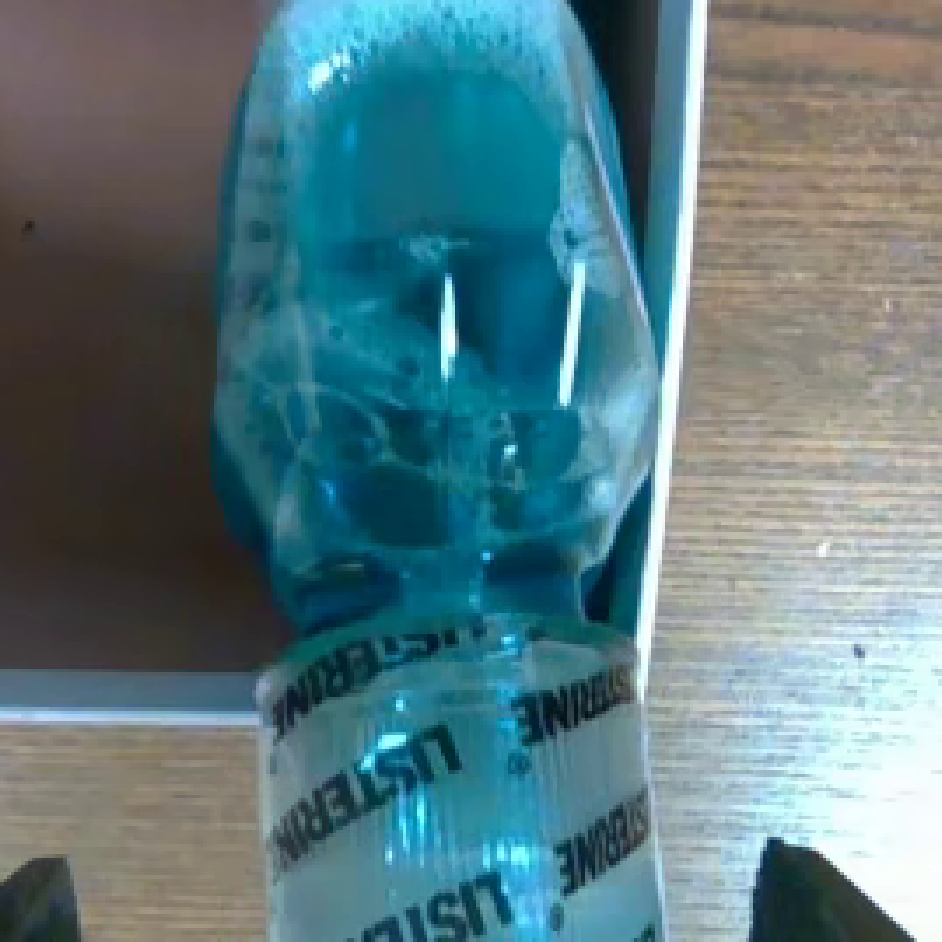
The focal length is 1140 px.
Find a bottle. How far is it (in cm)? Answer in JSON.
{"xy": [435, 386], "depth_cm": 8.6}
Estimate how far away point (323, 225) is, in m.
0.086
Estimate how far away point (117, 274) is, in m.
0.197
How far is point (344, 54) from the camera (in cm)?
8.5
